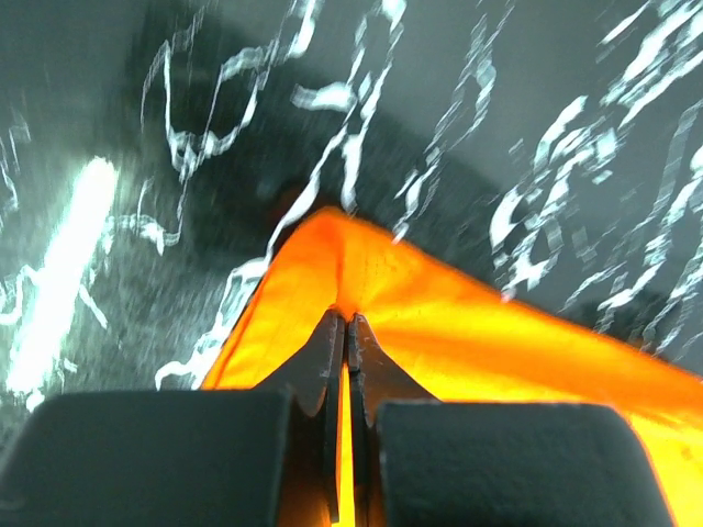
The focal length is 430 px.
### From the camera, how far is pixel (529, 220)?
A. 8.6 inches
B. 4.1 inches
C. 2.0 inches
A. 8.6 inches

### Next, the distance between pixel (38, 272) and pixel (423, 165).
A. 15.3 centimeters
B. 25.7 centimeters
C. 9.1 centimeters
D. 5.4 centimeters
A. 15.3 centimeters

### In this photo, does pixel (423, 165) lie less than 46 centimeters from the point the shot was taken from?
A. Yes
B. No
A. Yes

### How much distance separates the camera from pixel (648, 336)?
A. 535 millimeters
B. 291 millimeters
B. 291 millimeters

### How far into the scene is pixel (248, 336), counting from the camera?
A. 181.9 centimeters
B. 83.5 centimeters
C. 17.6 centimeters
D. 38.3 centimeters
C. 17.6 centimeters

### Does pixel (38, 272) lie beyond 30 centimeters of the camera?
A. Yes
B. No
B. No

